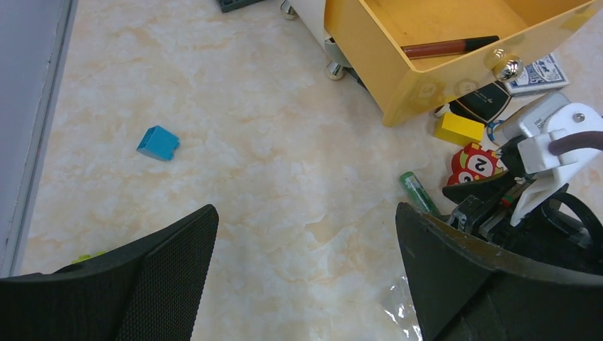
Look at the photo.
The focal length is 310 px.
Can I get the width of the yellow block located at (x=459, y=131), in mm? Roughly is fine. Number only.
34
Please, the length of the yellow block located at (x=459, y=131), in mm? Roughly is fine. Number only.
55
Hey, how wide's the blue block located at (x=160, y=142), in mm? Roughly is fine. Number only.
36
